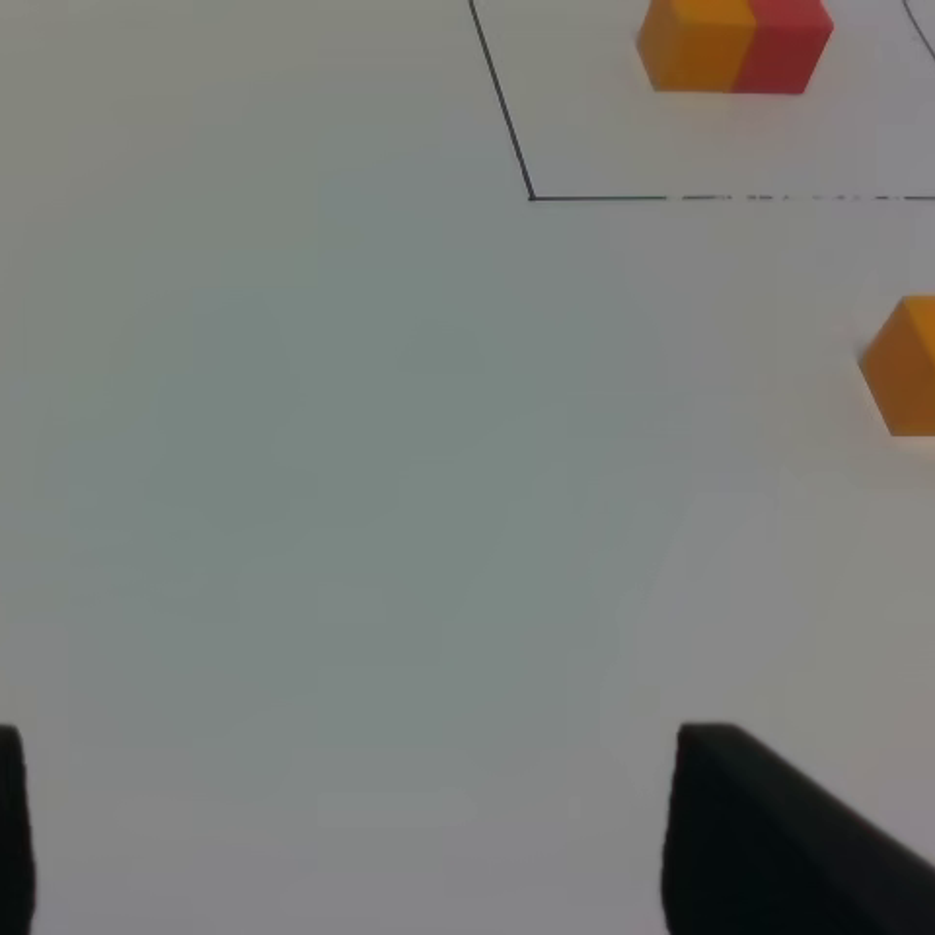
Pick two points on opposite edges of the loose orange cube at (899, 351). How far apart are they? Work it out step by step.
True span ≈ 4.2 cm
Edges: (899, 302), (899, 435)
Span in pixels = 435 - 302 = 133 px
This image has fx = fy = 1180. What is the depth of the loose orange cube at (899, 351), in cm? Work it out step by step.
Distance = focal length × true span / span in pixels = 1180 × 4.2 / 133 = 37.3 cm
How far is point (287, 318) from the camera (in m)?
0.40
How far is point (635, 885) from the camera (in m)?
0.29
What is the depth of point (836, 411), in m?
0.39
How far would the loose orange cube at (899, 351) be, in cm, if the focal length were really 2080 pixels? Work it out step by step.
Distance = focal length × true span / span in pixels = 2080 × 4.2 / 133 = 65.7 cm
